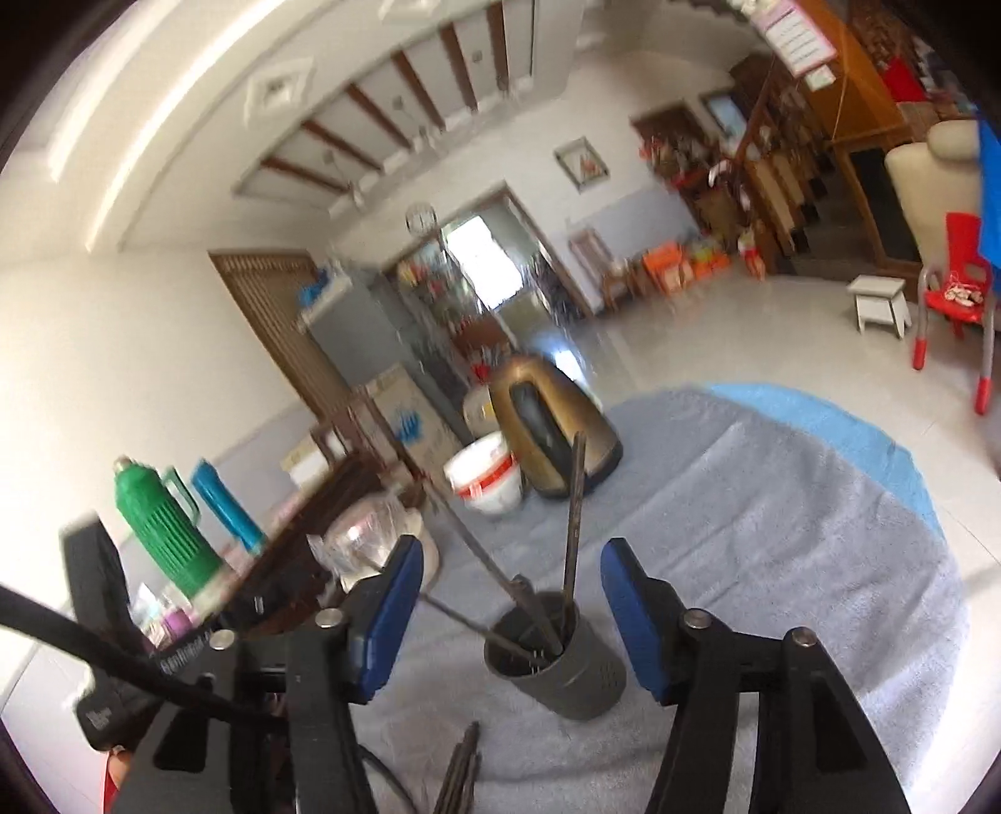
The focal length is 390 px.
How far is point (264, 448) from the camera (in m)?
1.920
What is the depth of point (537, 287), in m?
4.515
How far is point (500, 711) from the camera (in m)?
0.309
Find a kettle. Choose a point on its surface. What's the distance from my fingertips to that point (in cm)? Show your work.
Where the fingertips would meet: pixel (509, 548), depth: about 12.9 cm
Kettle: pixel (540, 408), depth: about 45.8 cm
Forward = object depth - fingertip depth = 45.8 - 12.9 = 32.9 cm
Right of the fingertips: about 3.9 cm
Down from the fingertips: about -7.6 cm
Straight-line distance = sqrt(forward^2 + right^2 + down^2) = sqrt(32.9^2 + 3.9^2 + (-7.6)^2) = 34.0 cm
